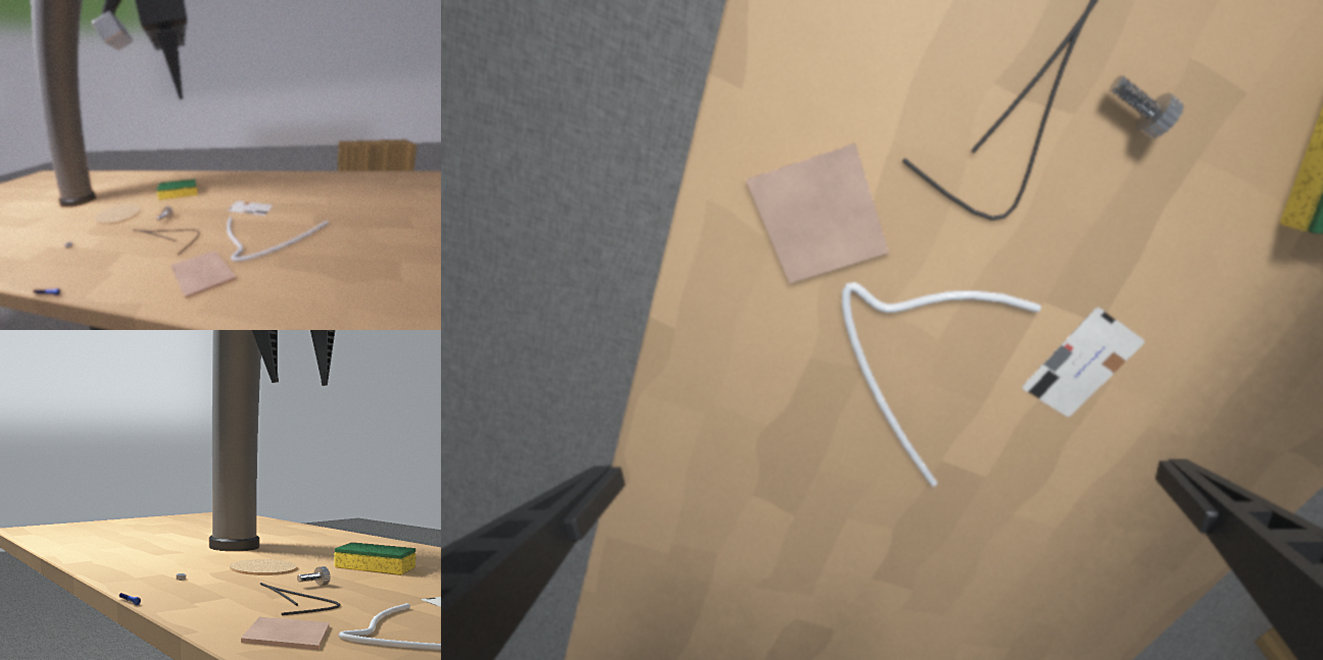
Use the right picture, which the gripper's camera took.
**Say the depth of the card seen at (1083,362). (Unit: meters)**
0.364 m

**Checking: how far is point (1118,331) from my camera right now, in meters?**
0.353 m

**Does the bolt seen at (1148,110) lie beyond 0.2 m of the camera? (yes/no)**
Yes

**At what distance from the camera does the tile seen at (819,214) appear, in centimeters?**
30.2 cm

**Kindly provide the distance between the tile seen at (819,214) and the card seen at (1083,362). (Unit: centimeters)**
23.3 cm

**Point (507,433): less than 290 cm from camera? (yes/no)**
Yes

